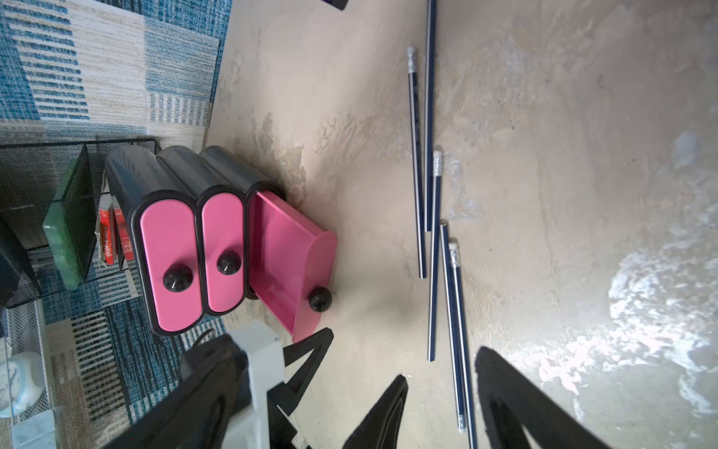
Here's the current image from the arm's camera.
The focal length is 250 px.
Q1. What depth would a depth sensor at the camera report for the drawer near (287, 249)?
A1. 395 millimetres

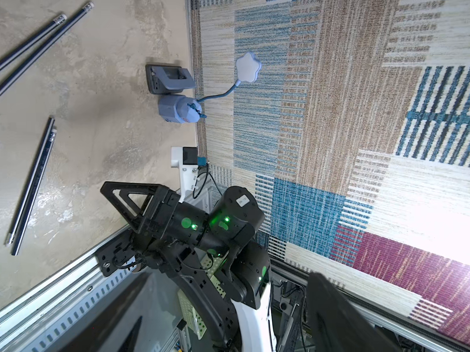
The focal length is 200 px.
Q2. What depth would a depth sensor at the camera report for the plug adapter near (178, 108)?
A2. 439 millimetres

